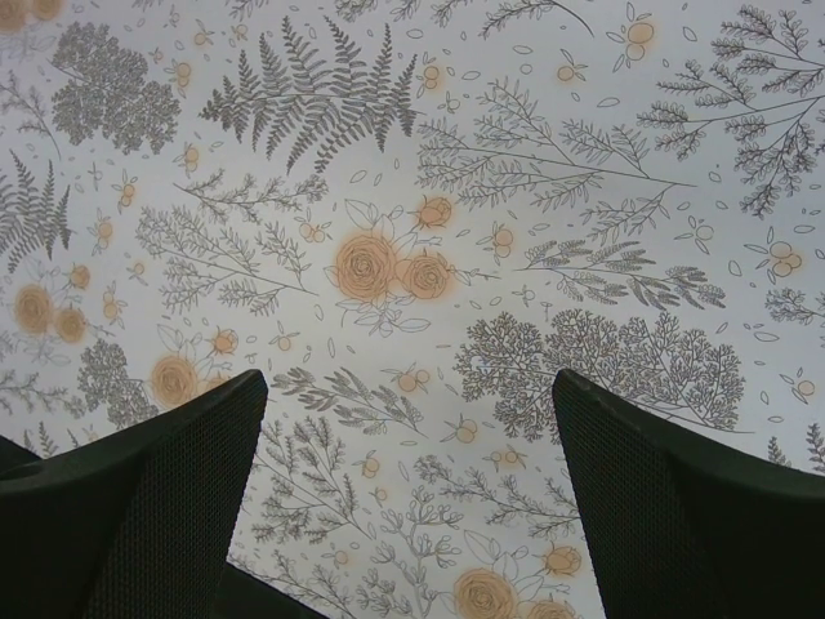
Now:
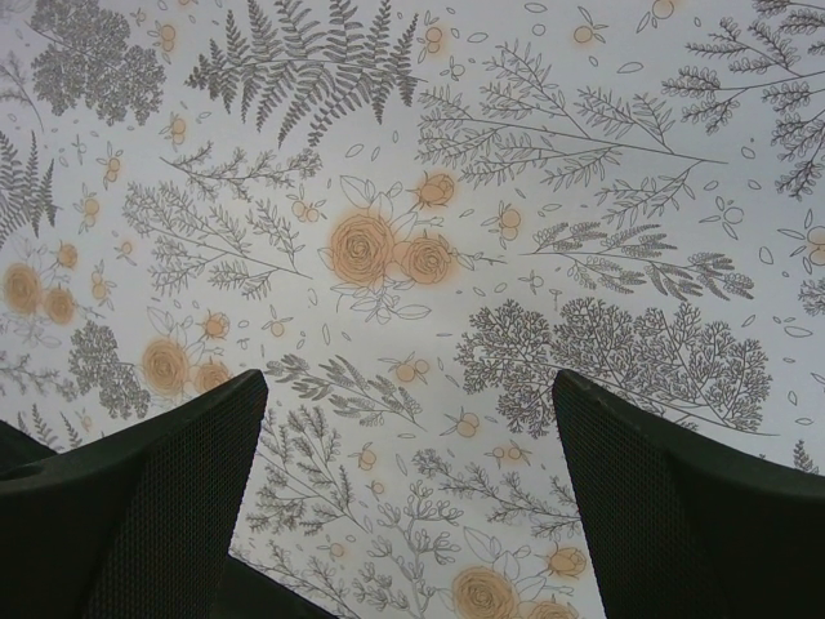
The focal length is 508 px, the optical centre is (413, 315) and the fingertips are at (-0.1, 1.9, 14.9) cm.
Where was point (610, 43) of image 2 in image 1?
[590, 81]
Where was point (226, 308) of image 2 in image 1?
[235, 325]
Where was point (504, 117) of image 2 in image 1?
[496, 146]
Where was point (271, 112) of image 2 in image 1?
[280, 142]
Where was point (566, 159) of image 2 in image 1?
[553, 183]
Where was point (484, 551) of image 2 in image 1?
[483, 553]
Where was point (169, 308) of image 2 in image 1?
[179, 326]
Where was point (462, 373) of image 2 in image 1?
[460, 382]
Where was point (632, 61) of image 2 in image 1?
[610, 97]
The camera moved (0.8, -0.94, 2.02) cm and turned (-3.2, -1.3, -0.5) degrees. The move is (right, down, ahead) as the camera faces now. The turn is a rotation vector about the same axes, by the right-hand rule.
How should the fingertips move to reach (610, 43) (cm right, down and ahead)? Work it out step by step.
In image 1: (590, 81)
Lens distortion: small
Without the rotation = (590, 81) rotated by (3.2, 1.3, 0.5) degrees = (610, 45)
Shift in y = 45 − 43 = 2 px, too small to triangulate
Estimated depth ≈ 24.9 cm
Right of the camera ≈ 9.8 cm
Down from the camera ≈ -13.5 cm
Offset = (right, down, depth) − fingertips = (9.8, -13.5, 24.9) − (-0.1, 1.9, 14.9) = (9.9, -15.4, 10.0) cm
Between the fingers? no
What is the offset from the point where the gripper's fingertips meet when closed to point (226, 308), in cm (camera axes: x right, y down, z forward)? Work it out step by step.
In image 1: (235, 325)
Lens distortion: small
Without the rotation = (235, 325) rotated by (3.2, 1.3, 0.5) degrees = (248, 295)
Shift in x = 248 − 226 = 22 px
Pixels from centre = 248 − 413 = -165 px
Depth = (focal length × move right − pixels from centre × move ahead) / shift = (508 × 0.8 − (-165) × 2.02) / 22 = (406.4 − (-333.3)) / 22 = 739.7 / 22 = 33.6 cm
Right of the camera = (x − centre x) × depth / focal length = (226 − 413) × 33.6 / 508 = -12.4 cm
Down from the camera = (y − centre y) × depth / focal length = (308 − 315) × 33.6 / 508 = -0.5 cm
Offset = (right, down, depth) − fingertips = (-12.4, -0.5, 33.6) − (-0.1, 1.9, 14.9) = (-12.3, -2.4, 18.7) cm
Between the fingers? no
